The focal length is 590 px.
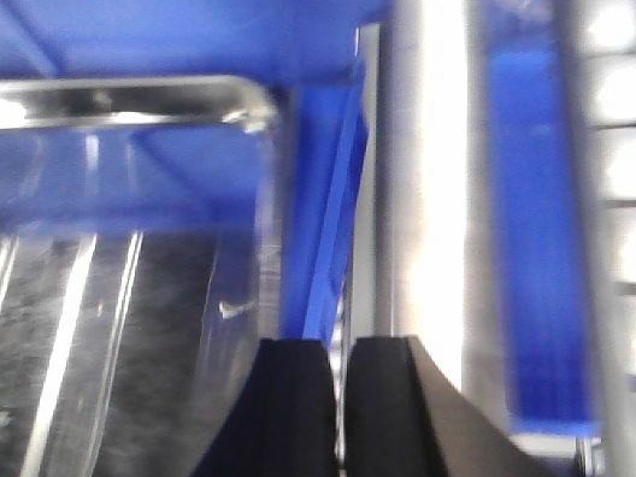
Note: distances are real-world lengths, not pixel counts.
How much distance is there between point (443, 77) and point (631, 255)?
99 mm

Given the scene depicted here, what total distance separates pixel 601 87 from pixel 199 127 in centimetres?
17.7

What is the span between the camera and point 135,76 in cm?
27.8

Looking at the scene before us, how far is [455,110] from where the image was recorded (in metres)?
0.234

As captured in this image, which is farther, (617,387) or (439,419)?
(617,387)

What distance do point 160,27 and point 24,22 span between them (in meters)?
0.058

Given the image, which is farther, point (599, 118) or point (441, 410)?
point (599, 118)

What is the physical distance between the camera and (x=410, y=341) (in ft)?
0.379

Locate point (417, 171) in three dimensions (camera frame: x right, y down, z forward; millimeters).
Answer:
(38, -25, 225)

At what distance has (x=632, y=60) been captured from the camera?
250 mm

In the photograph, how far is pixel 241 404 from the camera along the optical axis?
99mm

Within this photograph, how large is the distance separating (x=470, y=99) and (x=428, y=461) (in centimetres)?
18.1

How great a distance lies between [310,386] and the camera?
102mm

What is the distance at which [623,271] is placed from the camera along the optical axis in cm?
22.1

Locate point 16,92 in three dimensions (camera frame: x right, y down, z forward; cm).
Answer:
(-13.8, -6.7, 27.5)

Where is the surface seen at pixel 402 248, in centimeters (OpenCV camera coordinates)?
(3.1, 0.4, 21.6)

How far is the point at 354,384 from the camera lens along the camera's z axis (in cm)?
10.3

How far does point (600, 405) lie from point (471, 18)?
161 mm

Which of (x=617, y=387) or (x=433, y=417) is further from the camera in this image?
(x=617, y=387)

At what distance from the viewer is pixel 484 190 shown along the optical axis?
0.224m
